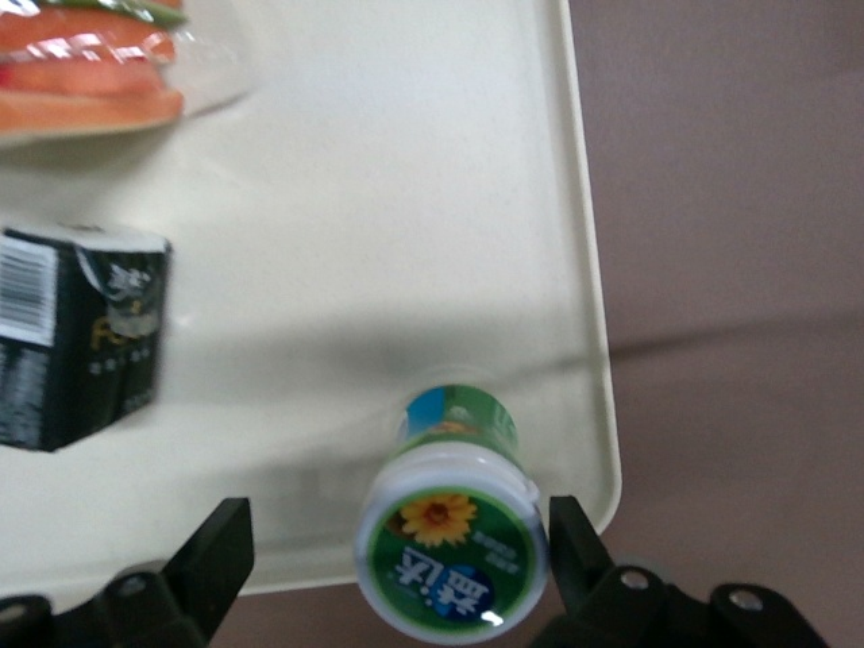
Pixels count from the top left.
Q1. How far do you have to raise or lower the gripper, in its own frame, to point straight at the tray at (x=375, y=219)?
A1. 8.8 cm up

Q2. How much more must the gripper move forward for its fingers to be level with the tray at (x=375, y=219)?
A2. ~6.2 cm

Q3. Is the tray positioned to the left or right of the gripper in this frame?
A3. left

